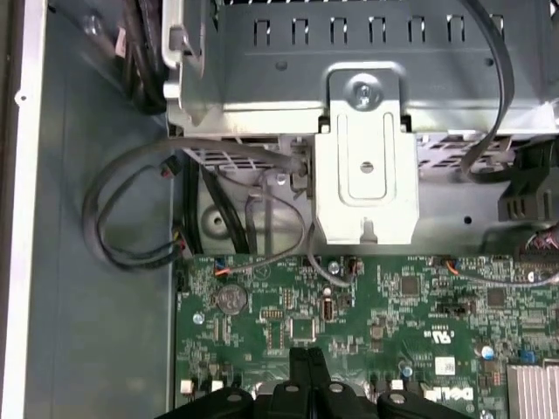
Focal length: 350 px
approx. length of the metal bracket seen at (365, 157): 0.073m
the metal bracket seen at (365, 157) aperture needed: 0.048m
